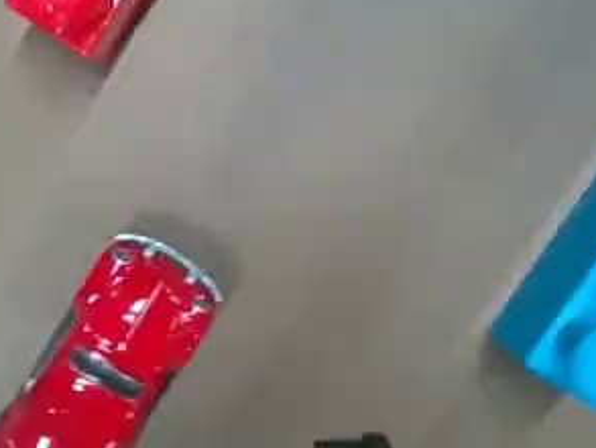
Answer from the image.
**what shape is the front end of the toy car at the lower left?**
it's rounded, curving outward at the front.

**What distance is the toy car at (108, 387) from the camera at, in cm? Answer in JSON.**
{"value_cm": 25.3}

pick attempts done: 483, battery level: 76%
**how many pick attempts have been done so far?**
483 pick attempts

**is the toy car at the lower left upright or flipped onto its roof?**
upright

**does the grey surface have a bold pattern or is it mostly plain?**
mostly plain

